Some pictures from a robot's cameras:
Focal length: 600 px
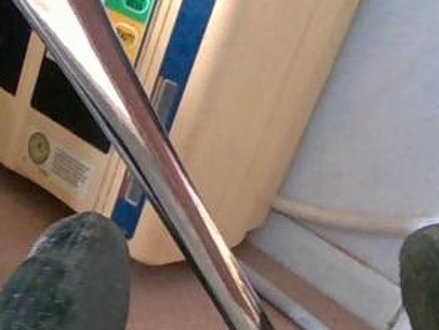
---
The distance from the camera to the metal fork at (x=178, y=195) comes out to 8.7 cm.
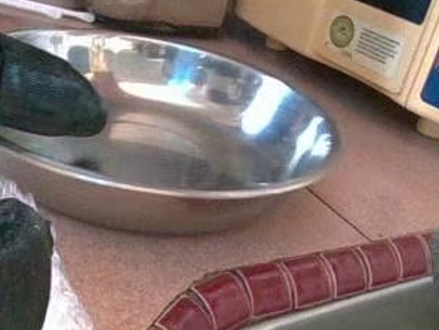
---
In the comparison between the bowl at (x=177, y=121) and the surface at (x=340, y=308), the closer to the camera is the surface at (x=340, y=308).
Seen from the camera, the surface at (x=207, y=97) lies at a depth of 30.4 cm.
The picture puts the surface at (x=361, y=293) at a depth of 22.8 cm.
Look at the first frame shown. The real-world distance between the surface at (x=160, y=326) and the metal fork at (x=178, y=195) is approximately 24.3 cm.
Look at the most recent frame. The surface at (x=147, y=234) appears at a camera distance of 21.3 cm.
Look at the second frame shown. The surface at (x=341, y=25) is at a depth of 37.7 cm.
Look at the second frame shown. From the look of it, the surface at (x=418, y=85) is 33.9 cm from the camera.
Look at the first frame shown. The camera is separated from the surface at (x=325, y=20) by 35.5 cm.
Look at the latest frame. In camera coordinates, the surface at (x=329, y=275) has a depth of 22.2 cm.
